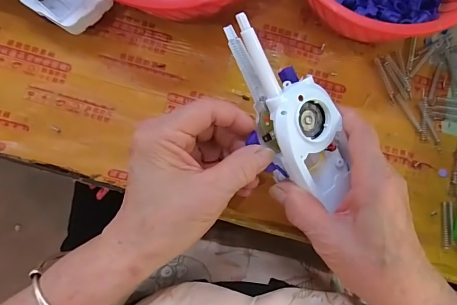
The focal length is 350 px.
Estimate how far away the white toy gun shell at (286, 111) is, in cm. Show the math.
Endpoints: (223, 29), (349, 174)
Physical span: about 14.0 cm
Span in the image = sqrt((349 - 223)^2 + (174 - 29)^2) = 192 px
Distance from the camera = focal length * physical span / span in the image = 350 * 14.0 / 192 = 25.5 cm
